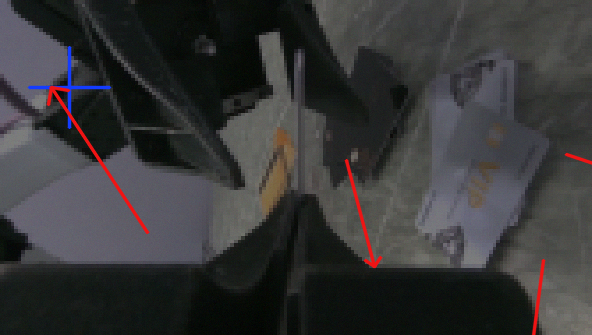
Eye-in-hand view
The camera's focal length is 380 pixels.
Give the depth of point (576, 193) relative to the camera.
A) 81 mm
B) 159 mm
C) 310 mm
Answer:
B
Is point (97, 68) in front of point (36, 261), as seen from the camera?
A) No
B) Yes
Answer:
B
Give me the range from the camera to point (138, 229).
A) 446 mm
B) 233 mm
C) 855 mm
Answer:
C
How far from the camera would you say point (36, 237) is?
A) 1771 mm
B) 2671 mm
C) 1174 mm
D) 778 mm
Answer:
D
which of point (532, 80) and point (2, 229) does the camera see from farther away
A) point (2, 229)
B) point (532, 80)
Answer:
A
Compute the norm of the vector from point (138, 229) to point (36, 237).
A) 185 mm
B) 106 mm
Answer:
A
